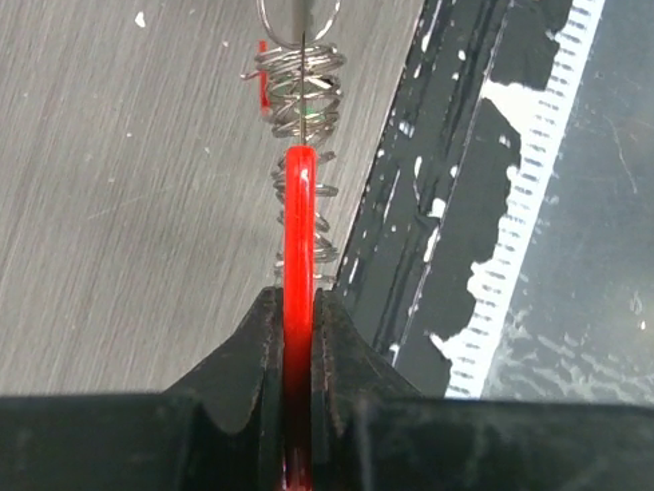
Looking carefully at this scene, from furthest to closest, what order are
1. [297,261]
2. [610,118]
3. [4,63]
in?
[610,118] → [4,63] → [297,261]

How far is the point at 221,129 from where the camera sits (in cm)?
41.2

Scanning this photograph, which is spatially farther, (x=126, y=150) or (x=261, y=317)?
(x=126, y=150)

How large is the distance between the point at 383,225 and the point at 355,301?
59 millimetres

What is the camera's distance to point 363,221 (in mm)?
424

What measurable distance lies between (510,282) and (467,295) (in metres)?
0.033

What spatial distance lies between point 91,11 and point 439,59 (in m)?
0.254

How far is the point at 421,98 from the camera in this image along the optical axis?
1.395 feet

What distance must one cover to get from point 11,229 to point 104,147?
0.289 ft

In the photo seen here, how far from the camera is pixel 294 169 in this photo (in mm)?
112

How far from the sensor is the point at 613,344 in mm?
442

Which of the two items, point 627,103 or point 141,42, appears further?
point 627,103

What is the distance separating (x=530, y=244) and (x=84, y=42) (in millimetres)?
356

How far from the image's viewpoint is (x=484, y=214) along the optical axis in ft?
1.410

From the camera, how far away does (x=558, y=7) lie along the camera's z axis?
430 mm

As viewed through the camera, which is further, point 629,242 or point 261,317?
point 629,242

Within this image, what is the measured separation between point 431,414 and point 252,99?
40.2 centimetres

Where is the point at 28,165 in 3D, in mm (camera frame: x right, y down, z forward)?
(-212, -57, 400)

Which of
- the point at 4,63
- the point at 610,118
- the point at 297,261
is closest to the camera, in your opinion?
the point at 297,261

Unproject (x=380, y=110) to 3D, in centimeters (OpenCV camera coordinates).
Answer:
(3.9, -9.9, 42.3)

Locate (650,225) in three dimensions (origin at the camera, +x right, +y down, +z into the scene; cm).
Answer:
(24.3, -1.5, 44.2)

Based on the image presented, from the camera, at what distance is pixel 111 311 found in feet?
1.343

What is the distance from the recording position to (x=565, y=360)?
439 millimetres
